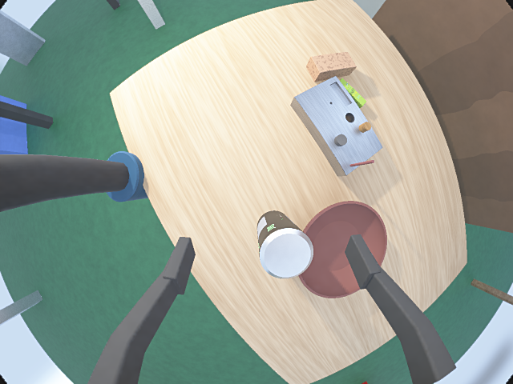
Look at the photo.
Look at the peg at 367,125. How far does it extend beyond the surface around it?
0.7 inches

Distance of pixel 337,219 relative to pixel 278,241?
6.7 inches

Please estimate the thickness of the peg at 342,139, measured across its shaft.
0.7 inches

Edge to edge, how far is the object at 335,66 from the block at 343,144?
0.4 inches

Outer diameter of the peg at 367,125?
0.5 inches

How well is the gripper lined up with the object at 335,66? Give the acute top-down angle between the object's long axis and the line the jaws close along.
21 degrees

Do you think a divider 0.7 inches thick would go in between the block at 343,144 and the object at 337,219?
yes

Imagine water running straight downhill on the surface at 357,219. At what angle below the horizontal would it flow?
34 degrees

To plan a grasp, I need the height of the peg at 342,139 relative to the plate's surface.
0.4 inches

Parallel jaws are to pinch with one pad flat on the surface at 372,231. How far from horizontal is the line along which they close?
47 degrees

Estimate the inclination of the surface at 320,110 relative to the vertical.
90 degrees

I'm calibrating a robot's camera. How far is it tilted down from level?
88 degrees

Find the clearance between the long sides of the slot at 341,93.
0.6 inches

